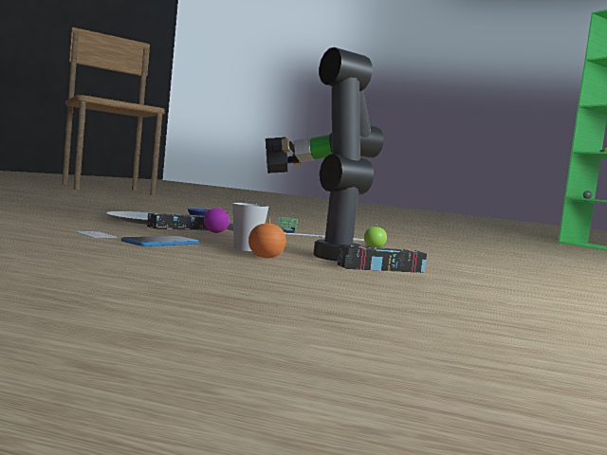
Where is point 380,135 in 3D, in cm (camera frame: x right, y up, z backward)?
(19.4, 23.2, -141.6)

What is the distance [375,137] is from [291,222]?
0.488 m

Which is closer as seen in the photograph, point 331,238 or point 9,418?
point 9,418

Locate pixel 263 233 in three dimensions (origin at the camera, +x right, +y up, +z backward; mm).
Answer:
(-79, -12, -1111)

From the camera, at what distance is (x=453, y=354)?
1.934 ft

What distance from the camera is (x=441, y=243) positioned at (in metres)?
1.958

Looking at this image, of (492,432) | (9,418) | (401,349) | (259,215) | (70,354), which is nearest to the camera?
(9,418)

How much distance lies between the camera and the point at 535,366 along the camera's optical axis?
580 millimetres

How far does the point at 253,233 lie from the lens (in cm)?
112.1

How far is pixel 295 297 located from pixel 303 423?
16.20 inches

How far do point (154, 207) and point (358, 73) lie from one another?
120.9 centimetres

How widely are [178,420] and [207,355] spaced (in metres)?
0.134

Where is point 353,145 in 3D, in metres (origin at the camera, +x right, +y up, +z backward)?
(0.108, 0.177, -1.221)

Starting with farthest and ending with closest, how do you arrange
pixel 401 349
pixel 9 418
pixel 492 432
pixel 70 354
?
pixel 401 349 → pixel 70 354 → pixel 492 432 → pixel 9 418

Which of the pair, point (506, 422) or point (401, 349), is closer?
point (506, 422)

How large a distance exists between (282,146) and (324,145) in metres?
0.107

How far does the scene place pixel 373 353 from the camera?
0.565m

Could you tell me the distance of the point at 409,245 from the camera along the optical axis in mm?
1759

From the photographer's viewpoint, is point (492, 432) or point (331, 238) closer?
point (492, 432)

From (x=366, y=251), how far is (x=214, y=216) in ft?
1.663

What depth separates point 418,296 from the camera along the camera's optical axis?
90.4cm

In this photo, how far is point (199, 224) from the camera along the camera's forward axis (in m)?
1.534

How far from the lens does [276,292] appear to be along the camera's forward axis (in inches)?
31.99
